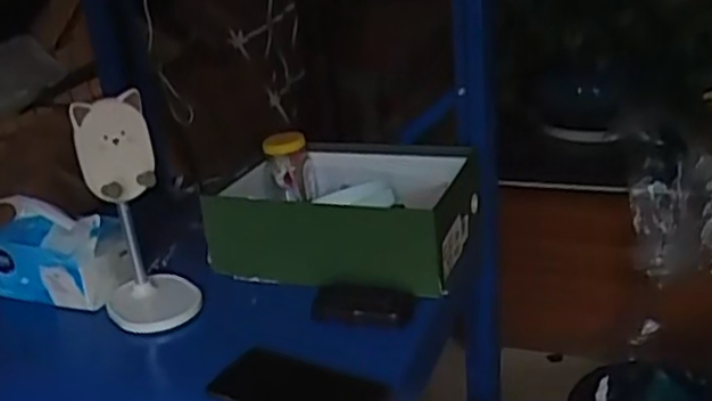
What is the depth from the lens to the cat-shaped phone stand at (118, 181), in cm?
83.7
